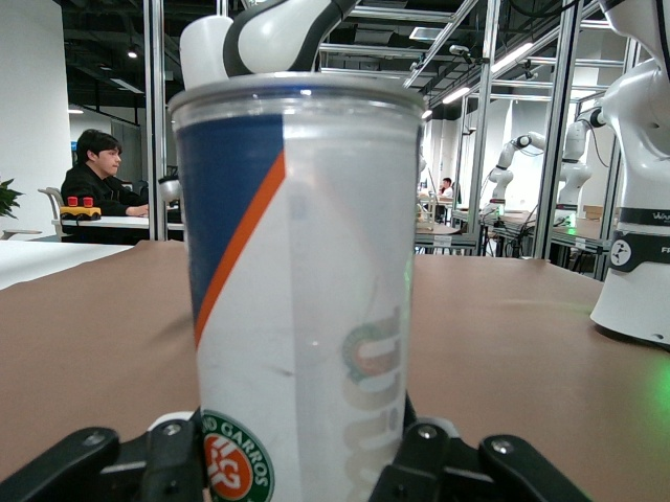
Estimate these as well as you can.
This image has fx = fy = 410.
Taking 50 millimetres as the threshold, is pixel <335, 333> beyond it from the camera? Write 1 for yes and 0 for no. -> 1
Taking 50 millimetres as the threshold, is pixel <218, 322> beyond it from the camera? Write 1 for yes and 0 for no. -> 1
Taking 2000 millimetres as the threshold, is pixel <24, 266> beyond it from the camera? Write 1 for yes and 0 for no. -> 0
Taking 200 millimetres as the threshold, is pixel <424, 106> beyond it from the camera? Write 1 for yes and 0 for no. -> 0
